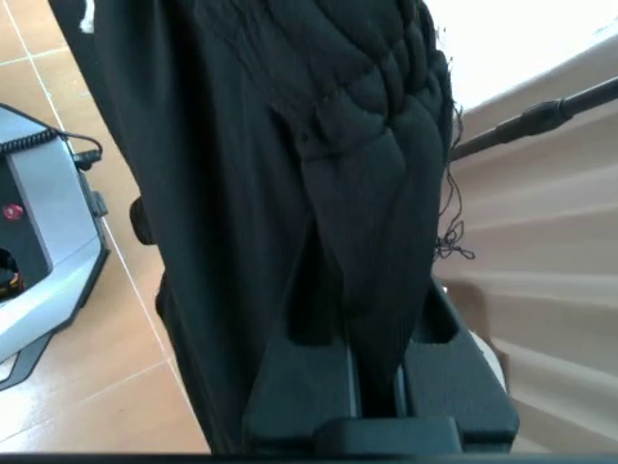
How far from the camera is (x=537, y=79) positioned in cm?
66.9

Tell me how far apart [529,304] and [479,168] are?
0.337 meters

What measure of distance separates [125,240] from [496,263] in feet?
3.039

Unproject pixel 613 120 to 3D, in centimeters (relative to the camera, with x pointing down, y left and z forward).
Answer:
(-17.1, -46.8, 61.4)

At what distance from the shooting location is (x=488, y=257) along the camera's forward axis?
104.5 cm

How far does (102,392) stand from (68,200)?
500 mm

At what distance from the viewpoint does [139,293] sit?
1041mm

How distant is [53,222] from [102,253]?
10.4cm

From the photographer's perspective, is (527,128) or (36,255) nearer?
(527,128)

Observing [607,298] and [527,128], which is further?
[607,298]

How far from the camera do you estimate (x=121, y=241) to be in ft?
3.378

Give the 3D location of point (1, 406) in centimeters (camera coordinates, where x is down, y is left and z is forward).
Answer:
(40.2, 70.7, 96.2)

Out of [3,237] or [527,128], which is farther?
[3,237]

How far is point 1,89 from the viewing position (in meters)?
0.977

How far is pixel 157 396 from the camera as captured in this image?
105.1 centimetres

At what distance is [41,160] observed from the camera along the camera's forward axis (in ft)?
2.609

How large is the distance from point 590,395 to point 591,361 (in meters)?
0.073

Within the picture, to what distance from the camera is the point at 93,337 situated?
1.011m

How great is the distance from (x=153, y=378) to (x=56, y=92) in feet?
2.424

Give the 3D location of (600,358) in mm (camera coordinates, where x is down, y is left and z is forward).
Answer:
(241, -555, 763)

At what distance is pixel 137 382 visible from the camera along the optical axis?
3.408ft
